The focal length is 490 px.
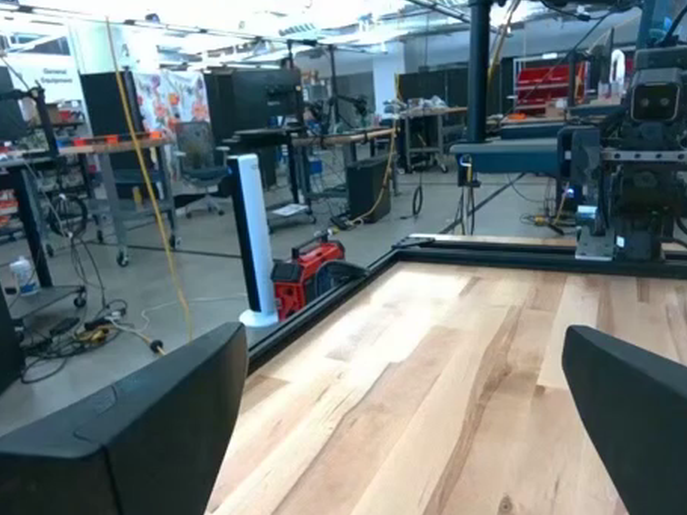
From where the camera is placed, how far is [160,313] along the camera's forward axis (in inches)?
114.11

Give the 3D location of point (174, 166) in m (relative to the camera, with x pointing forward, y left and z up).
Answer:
(4.707, 1.602, 0.860)

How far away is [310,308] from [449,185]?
4.73 metres

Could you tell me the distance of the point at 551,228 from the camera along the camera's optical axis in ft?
11.22

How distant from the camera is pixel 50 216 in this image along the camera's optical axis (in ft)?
11.81

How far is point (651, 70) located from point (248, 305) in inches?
102.15

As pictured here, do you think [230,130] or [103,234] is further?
[103,234]

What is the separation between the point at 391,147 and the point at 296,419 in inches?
170.72

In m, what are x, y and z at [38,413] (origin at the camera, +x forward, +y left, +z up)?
(2.000, 1.229, -0.628)

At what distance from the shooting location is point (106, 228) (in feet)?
12.87

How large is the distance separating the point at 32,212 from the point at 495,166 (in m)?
2.87

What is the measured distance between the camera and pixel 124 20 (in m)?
4.80

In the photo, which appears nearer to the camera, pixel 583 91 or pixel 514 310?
pixel 514 310

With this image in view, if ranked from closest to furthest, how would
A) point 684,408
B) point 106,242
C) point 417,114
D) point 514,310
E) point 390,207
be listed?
point 684,408, point 514,310, point 106,242, point 390,207, point 417,114

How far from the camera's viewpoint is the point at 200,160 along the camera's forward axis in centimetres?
468.1

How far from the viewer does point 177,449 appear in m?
0.07

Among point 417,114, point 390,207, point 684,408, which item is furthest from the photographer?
point 417,114

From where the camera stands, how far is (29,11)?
14.660ft

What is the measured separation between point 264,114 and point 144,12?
6.899 ft

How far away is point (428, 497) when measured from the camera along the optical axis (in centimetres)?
33.5

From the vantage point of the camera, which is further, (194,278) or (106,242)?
(106,242)

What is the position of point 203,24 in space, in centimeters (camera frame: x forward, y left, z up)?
(505.7, 143.5, 238.3)

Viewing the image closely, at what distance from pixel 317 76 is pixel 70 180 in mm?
2700
